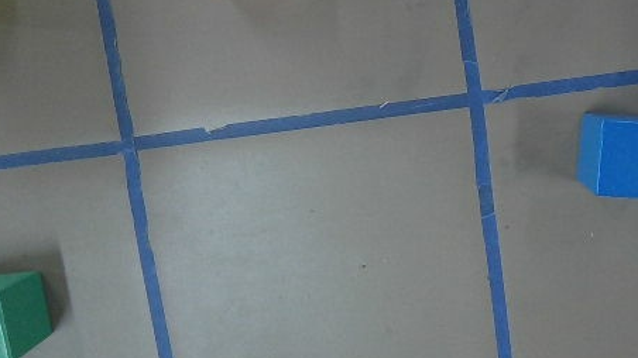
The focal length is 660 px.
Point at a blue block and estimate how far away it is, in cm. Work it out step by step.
Position in the image: (628, 154)
Edge pixels: (623, 196), (631, 118)
Size in the image = √((631 - 623)² + (196 - 118)²) = 78 px
Physical size ≈ 4.9 cm
Distance from the camera = focal length · physical size / size in the image = 660 · 4.9 / 78 = 41.5 cm
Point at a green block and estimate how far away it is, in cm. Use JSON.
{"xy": [4, 306], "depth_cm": 42.6}
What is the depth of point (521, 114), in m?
0.454
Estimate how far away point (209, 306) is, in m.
0.471
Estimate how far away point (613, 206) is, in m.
0.462
